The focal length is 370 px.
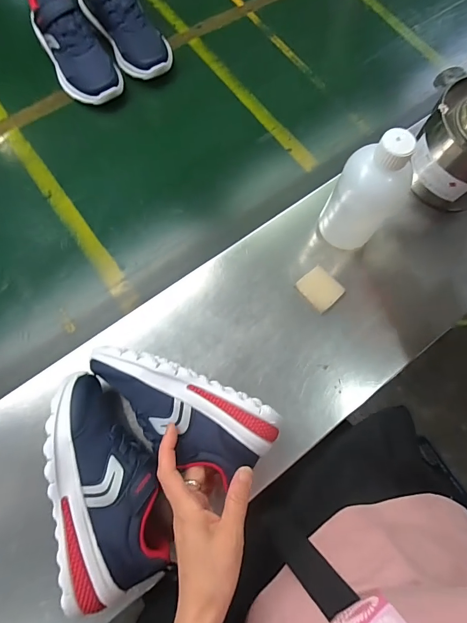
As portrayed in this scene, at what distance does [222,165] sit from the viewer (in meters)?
0.589

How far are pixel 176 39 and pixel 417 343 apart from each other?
656 mm

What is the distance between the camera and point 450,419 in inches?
47.05

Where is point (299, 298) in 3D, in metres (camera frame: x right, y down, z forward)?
(0.088, -0.018, 0.490)

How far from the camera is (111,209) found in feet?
1.808

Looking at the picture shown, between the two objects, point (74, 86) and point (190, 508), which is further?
point (74, 86)

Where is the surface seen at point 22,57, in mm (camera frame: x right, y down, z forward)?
(-397, -478, 680)

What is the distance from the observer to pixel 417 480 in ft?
1.433

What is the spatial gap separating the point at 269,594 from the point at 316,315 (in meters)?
0.303

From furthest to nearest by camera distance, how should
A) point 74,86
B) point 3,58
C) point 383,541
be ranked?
point 3,58
point 74,86
point 383,541

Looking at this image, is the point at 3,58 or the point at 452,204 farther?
the point at 3,58

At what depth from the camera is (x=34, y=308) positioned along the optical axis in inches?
20.42

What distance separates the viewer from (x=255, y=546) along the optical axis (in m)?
0.416

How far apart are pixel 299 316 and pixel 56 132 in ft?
1.580

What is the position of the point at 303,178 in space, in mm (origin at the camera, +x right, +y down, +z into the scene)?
(111, -209, 569)

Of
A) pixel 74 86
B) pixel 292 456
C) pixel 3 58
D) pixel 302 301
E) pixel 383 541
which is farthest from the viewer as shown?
pixel 3 58

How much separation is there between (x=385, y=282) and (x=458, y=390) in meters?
0.925

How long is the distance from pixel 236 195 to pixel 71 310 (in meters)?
0.298

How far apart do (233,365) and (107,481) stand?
0.185m

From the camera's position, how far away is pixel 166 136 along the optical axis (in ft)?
1.945

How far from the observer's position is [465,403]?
1199 millimetres

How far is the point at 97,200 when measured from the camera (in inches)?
21.81

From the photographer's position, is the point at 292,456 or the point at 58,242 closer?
the point at 292,456
